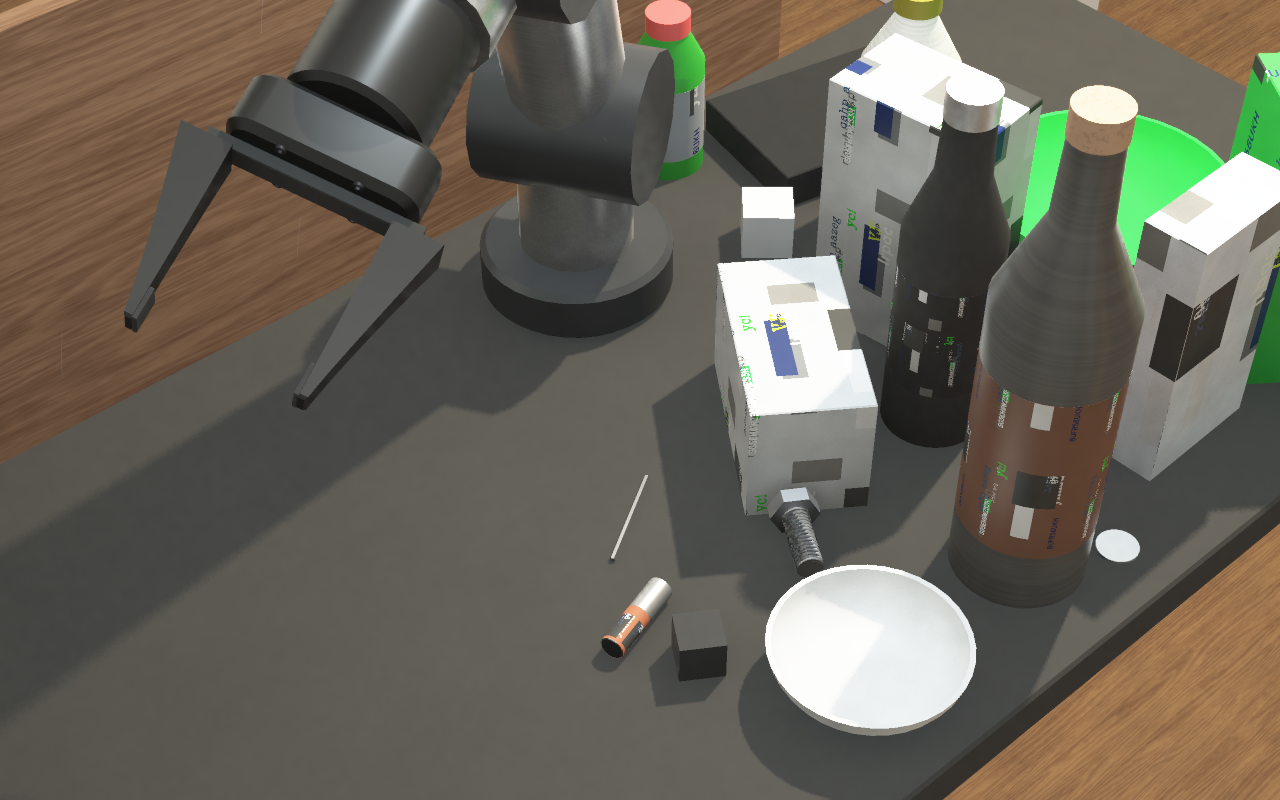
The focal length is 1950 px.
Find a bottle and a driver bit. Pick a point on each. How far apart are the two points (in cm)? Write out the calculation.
Bottle: pixel (1052, 376), depth ≈ 93.7 cm
Driver bit: pixel (629, 518), depth ≈ 109.7 cm
Difference in the image plane ≈ 21.8 cm
Depth difference = 109.7 - 93.7 = 16.0 cm
Distance = √(difference in the image plane² + depth difference²) = √(21.8² + 16.0²) = 27.0 cm
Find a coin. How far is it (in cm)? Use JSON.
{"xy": [1117, 546], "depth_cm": 108.2}
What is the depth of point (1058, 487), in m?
0.988
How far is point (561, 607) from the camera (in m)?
1.054
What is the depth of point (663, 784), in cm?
97.0
